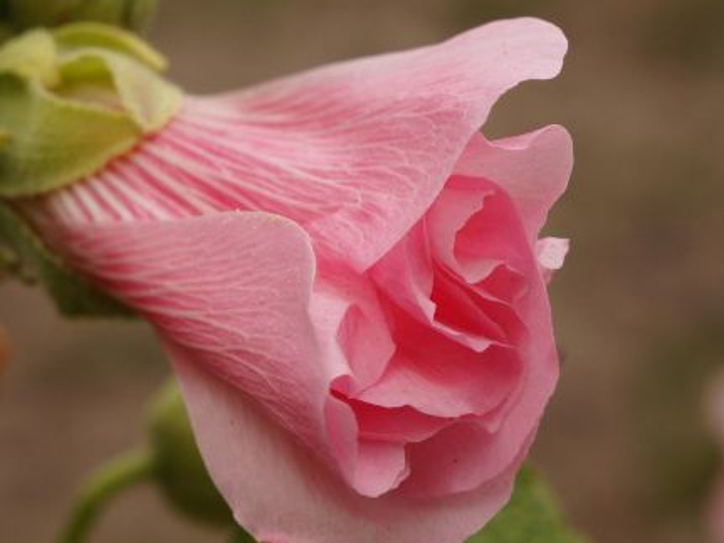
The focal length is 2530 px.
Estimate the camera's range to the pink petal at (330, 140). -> 25.0 cm
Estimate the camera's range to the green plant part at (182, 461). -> 32.8 cm
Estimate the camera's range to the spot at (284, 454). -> 23.4 cm
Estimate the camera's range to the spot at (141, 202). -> 25.1 cm
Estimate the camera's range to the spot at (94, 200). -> 25.6 cm
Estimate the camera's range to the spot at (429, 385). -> 23.0 cm
